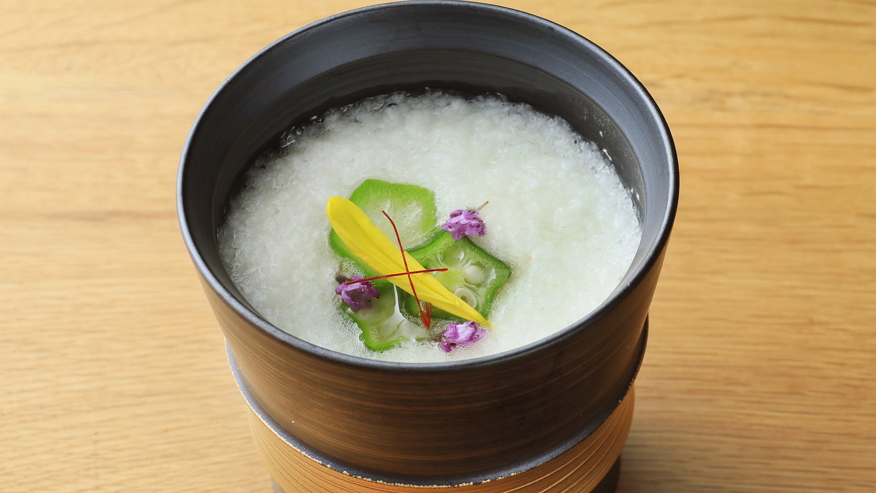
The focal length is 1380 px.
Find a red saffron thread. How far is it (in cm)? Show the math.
Position in the image: (408, 272)
Opposite edges: (384, 211), (428, 327)
Apparent size = √((428 - 384)² + (327 - 211)²) = 124 px
Physical size ≈ 2.1 cm
Depth = focal length × physical size / apparent size = 1380 × 2.1 / 124 = 23.4 cm
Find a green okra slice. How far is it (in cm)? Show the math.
Position in the image: (459, 274)
Opposite edges: (396, 289), (510, 268)
Apparent size = √((510 - 396)² + (289 - 268)²) = 116 px
Physical size ≈ 2.0 cm
Depth = focal length × physical size / apparent size = 1380 × 2.0 / 116 = 23.8 cm
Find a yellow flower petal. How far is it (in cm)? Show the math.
Position in the image: (392, 260)
Opposite edges: (326, 205), (490, 326)
Apparent size = √((490 - 326)² + (326 - 205)²) = 204 px
Physical size ≈ 3.5 cm
Depth = focal length × physical size / apparent size = 1380 × 3.5 / 204 = 23.7 cm
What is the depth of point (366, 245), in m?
0.237
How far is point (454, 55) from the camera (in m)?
0.256
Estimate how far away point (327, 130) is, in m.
0.266
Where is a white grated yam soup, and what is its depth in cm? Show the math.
Position in the image: (463, 169)
Opposite edges: (218, 232), (631, 208)
Apparent size = √((631 - 218)² + (232 - 208)²) = 414 px
Physical size ≈ 7.6 cm
Depth = focal length × physical size / apparent size = 1380 × 7.6 / 414 = 25.3 cm
